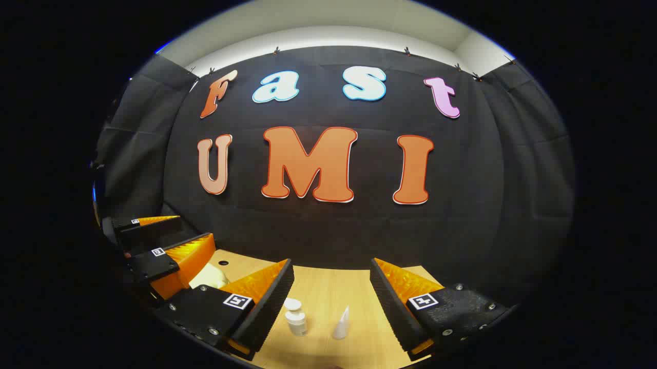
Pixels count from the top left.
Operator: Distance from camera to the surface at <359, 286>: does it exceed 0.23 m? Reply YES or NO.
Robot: YES
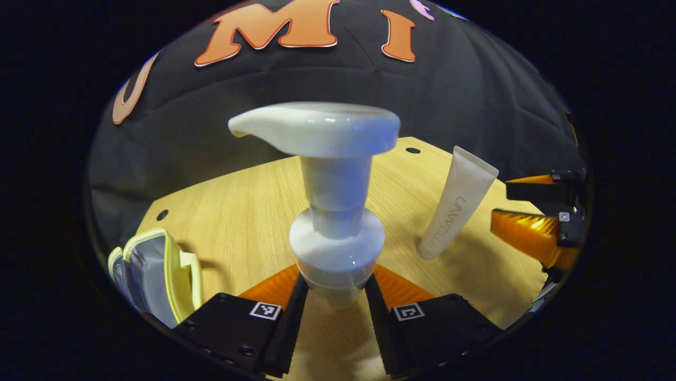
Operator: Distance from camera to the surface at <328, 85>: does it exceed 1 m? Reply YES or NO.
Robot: NO
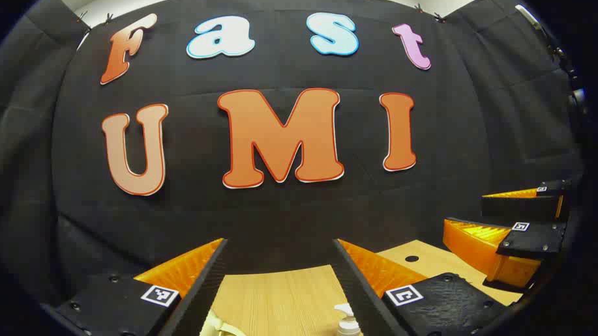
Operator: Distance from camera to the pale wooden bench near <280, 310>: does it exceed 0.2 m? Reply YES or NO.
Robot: YES
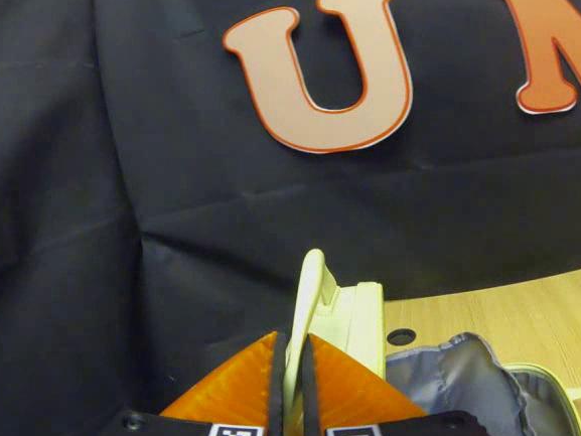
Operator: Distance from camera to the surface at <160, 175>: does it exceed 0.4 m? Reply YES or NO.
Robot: YES
